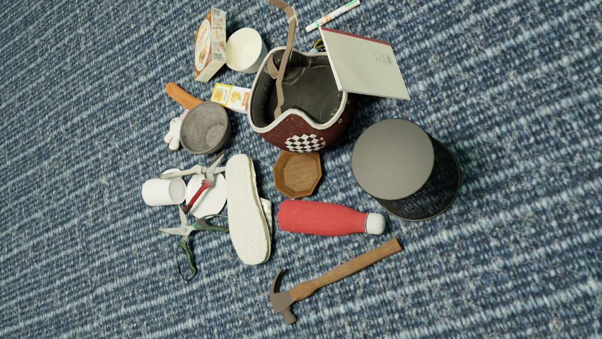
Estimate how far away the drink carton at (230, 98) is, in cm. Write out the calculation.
Edge pixels: (211, 94), (248, 101)
Physical span ≈ 9.7 cm
Span in pixels = √((248 - 211)² + (101 - 94)²) = 38 px
Focal length ≈ 430 px
Depth = focal length · physical span / span in pixels = 430 · 9.7 / 38 = 109.8 cm
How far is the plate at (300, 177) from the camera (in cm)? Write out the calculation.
Edge pixels: (273, 174), (322, 174)
Physical span ≈ 11.6 cm
Span in pixels = 322 - 273 = 49 px
Depth = focal length · physical span / span in pixels = 430 · 11.6 / 49 = 101.8 cm
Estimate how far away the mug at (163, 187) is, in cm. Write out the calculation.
Edge pixels: (142, 187), (186, 187)
Physical span ≈ 12.0 cm
Span in pixels = 186 - 142 = 44 px
Depth = focal length · physical span / span in pixels = 430 · 12.0 / 44 = 117.3 cm
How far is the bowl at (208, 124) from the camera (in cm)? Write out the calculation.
Edge pixels: (205, 101), (205, 154)
Physical span ≈ 13.9 cm
Span in pixels = 154 - 101 = 53 px
Depth = focal length · physical span / span in pixels = 430 · 13.9 / 53 = 112.8 cm
